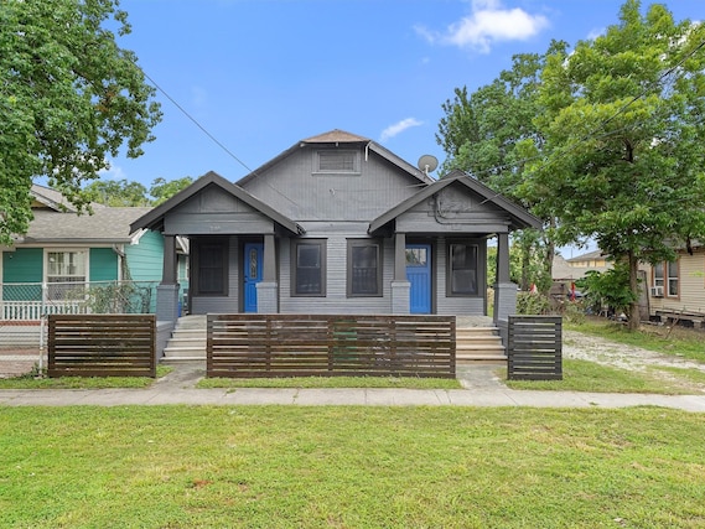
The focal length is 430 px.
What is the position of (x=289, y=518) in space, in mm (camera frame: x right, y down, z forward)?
(-463, 1853, 3130)

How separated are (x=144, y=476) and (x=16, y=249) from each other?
12.1 m

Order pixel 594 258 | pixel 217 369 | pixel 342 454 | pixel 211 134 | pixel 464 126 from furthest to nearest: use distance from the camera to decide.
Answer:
pixel 594 258, pixel 464 126, pixel 211 134, pixel 217 369, pixel 342 454

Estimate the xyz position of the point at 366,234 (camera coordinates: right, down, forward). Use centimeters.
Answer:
(38, -85, 1230)

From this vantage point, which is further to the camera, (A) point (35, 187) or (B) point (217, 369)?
(A) point (35, 187)

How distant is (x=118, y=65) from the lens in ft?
34.9

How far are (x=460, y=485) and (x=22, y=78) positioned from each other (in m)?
10.2

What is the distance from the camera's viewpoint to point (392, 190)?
41.5ft

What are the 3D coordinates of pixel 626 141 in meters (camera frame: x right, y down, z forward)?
(8.25, -3.70, 13.32)

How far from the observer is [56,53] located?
26.6 feet

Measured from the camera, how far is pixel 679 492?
3.68m

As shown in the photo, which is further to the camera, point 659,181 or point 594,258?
point 594,258

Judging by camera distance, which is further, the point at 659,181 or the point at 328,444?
the point at 659,181

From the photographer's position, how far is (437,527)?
3.09 meters

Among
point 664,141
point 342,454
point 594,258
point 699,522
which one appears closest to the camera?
point 699,522

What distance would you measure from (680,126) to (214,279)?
1391 centimetres

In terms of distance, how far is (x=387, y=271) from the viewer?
1234 centimetres

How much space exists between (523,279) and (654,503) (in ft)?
75.1

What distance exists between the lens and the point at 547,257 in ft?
81.1

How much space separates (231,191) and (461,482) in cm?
806

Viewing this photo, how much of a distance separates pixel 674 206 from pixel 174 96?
1403 cm

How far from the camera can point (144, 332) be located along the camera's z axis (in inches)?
300

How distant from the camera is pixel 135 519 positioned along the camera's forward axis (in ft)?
10.1
